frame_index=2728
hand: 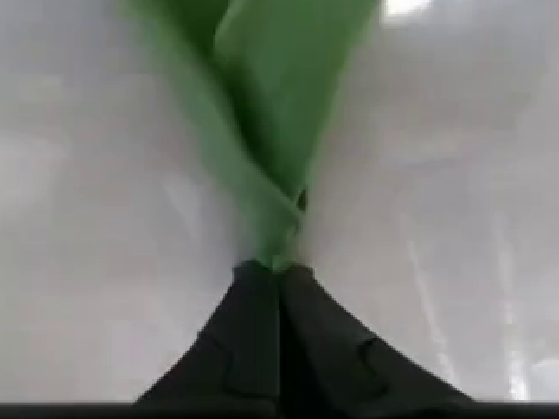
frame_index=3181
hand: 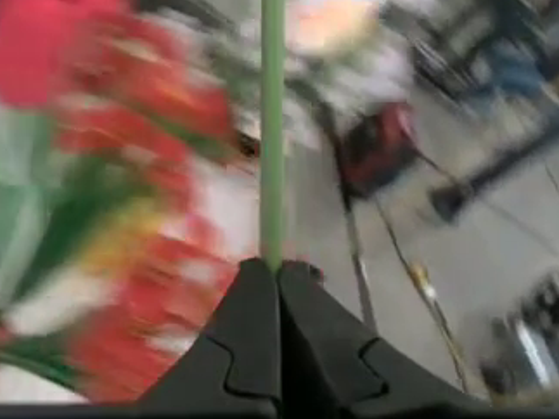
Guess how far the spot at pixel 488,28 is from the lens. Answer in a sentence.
The spot at pixel 488,28 appears at a camera distance of 4.098m.

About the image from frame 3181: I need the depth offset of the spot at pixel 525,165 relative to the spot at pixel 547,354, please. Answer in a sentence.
Along the optical axis, the spot at pixel 525,165 lies beyond the spot at pixel 547,354 by 0.719m.

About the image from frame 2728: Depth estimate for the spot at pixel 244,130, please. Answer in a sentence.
Looking through the camera, the spot at pixel 244,130 is about 0.097m away.

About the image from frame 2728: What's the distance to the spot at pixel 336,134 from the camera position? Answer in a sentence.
From the lens, the spot at pixel 336,134 is about 0.093m away.

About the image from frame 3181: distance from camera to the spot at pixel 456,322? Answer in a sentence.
The camera sees the spot at pixel 456,322 at a depth of 3.004m.

